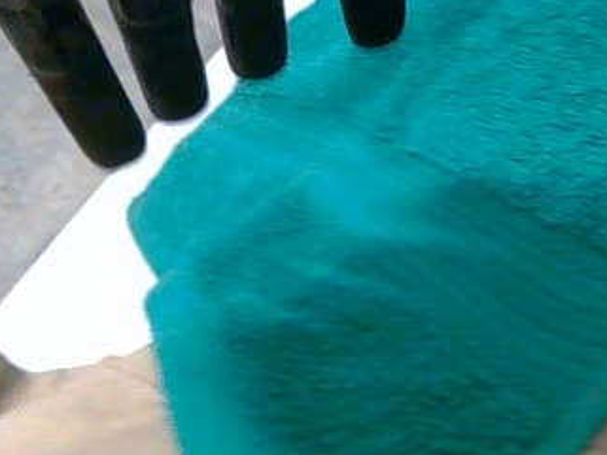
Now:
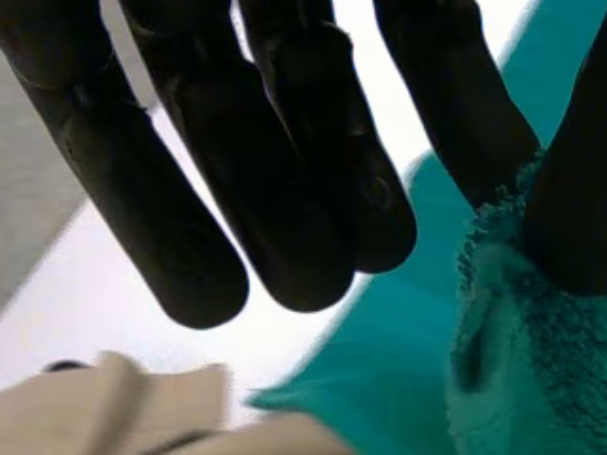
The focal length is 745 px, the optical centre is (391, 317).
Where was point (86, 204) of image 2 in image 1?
[73, 219]
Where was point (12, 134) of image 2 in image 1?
out of view
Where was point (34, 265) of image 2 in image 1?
[12, 284]
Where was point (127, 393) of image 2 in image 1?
out of view
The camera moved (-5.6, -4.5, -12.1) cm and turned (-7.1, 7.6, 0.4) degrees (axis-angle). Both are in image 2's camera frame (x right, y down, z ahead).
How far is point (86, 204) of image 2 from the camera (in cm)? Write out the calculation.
Match in image 1: (73, 219)
Lens distortion: small
Corrected for the turn = (73, 219) rotated by (7.1, -7.6, -0.4) degrees = (-63, 115)
Parallax in x = -63 - 86 = -149 px
Pixels from centre = -63 - 391 = -454 px
Depth = (focal length * move right - pixels from centre * move ahead) / parallax = (745 * (-5.6) - (-454) * (-12.1)) / (-149) = (-4172 - 5493.4) / (-149) = -9665.4 / (-149) = 64.9 cm
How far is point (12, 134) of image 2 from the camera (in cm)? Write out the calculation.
Match in image 1: out of view, so can't triangulate
Depth by eye ≈ 59.6 cm
